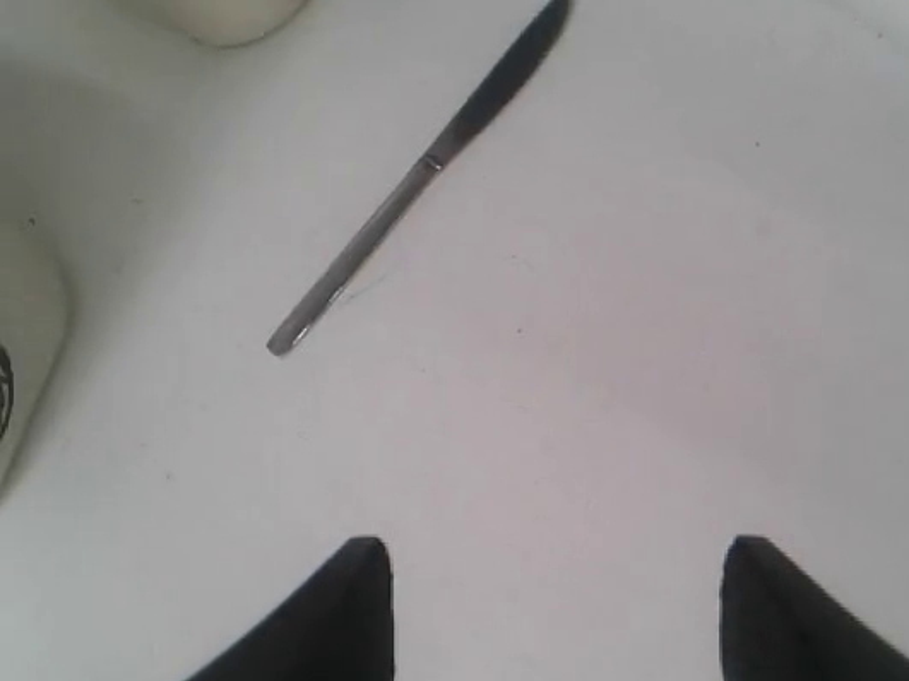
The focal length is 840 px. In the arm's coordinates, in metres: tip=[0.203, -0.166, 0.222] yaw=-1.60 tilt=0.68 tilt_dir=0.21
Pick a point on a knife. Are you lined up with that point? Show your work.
Knife: pixel (519, 64)
Going straight down, the gripper lands at: (652, 618)
Error right in the image ≈ -0.051 m
Error up in the image ≈ 0.245 m
Image right, in the arm's axes = (cos(yaw), sin(yaw)) = (cos(-1.60), sin(-1.60)) = (-0.029, -1.000)
Image up, in the arm's axes = (-sin(yaw), cos(yaw)) = (1.000, -0.029)
Move = error right · image right + error up · image up = -0.051 · (-0.029, -1.000) + 0.245 · (1.000, -0.029) = (0.246, 0.044) m
New position = tip + move = (0.203, -0.166) + (0.246, 0.044) = (0.449, -0.122) m
Distance to move = √(0.246² + 0.044²) = 0.250 m
Lined up (within 0.02 m)? 0.250 ≥ 0.02, so no
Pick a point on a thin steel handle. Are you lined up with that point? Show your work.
Thin steel handle: pixel (351, 257)
Going straight down, the gripper lands at: (652, 618)
Error right in the image ≈ -0.129 m
Error up in the image ≈ 0.157 m
Image right, in the arm's axes = (cos(yaw), sin(yaw)) = (cos(-1.60), sin(-1.60)) = (-0.029, -1.000)
Image up, in the arm's axes = (-sin(yaw), cos(yaw)) = (1.000, -0.029)
Move = error right · image right + error up · image up = -0.129 · (-0.029, -1.000) + 0.157 · (1.000, -0.029) = (0.161, 0.124) m
New position = tip + move = (0.203, -0.166) + (0.161, 0.124) = (0.364, -0.042) m
Distance to move = √(0.161² + 0.124²) = 0.203 m
Lined up (within 0.02 m)? 0.203 ≥ 0.02, so no
